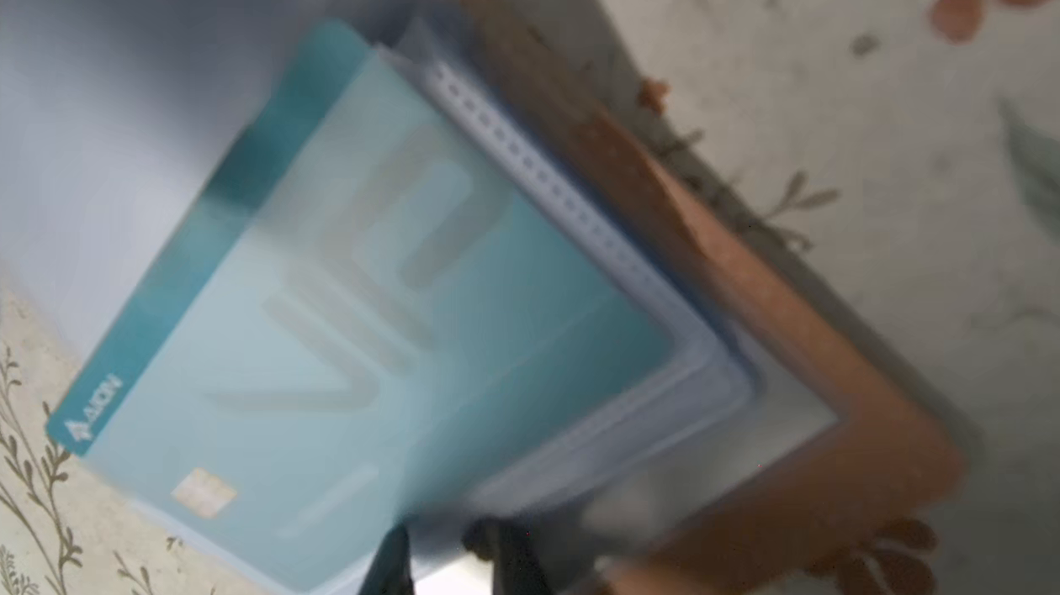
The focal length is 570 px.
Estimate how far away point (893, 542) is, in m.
0.075
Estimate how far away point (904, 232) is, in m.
0.064
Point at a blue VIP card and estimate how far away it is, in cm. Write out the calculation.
Position in the image: (365, 330)
Opposite edges: (185, 218), (470, 487)
Span in pixels = √((470 − 185)² + (487 − 218)²) = 392 px
Real span ≈ 5.4 cm
Depth = focal length × real span ÷ span in pixels = 570 × 5.4 ÷ 392 = 7.9 cm
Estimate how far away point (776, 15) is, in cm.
6.2
